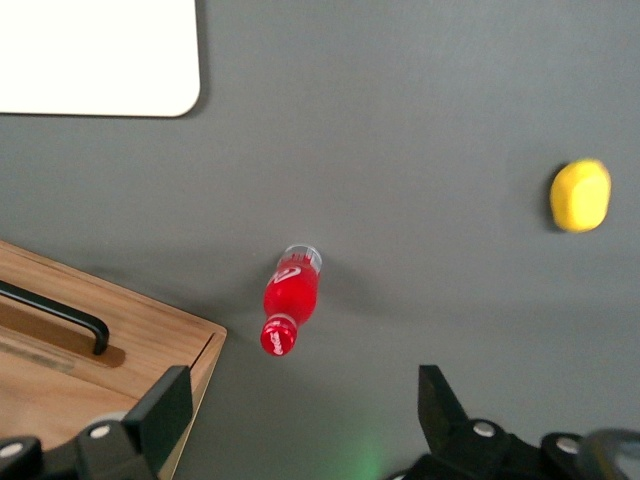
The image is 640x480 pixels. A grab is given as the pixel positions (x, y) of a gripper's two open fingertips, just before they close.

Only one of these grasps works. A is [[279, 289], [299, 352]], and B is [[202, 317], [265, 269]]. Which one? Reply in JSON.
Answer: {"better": "A", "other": "misses"}

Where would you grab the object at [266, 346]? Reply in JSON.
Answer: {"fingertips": [[255, 306], [312, 319]]}

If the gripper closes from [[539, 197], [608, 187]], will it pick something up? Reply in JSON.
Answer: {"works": true}

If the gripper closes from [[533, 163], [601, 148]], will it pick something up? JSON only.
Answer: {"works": false, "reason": "slips"}

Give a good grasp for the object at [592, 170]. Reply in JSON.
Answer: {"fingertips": [[541, 179], [608, 206]]}

